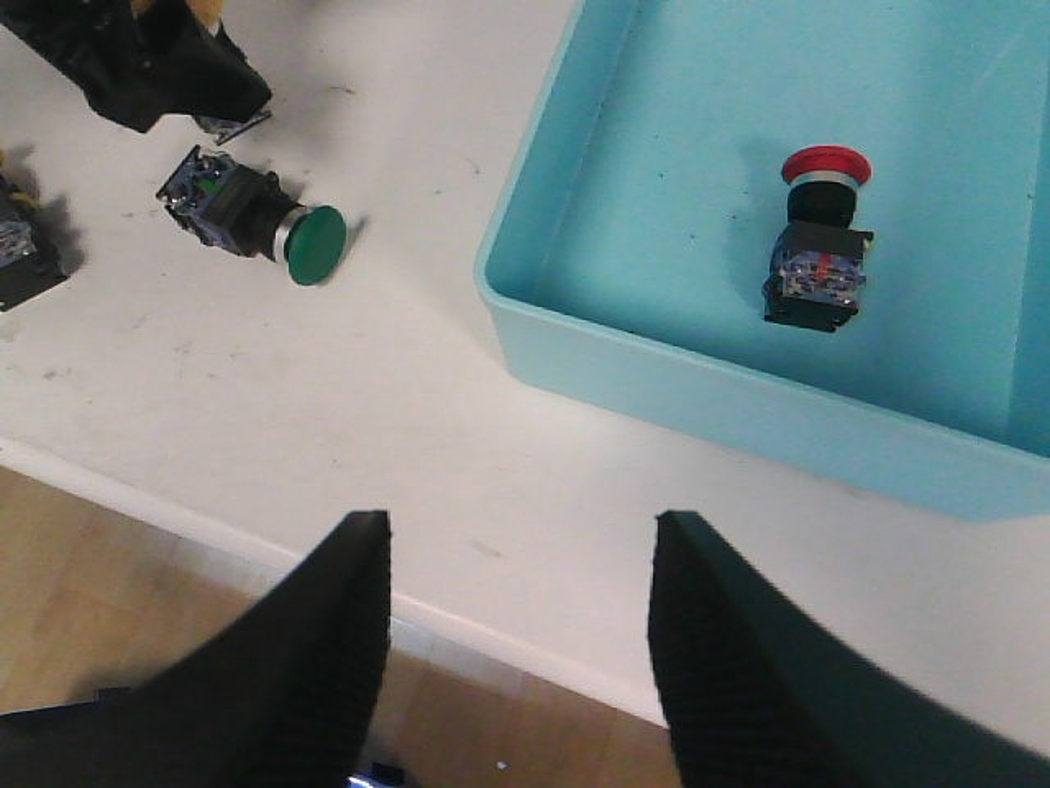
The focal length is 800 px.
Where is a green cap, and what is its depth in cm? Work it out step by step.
Pixel: (315, 245)
Opposite edges: (293, 278), (337, 212)
Apparent span = √((337 − 293)² + (278 − 212)²) = 79 px
Real span ≈ 3.6 cm
Distance = focal length × real span ÷ apparent span = 800 × 3.6 ÷ 79 = 36.5 cm
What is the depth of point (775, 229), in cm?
38.5
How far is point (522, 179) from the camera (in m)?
0.29
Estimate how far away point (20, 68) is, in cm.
42.1
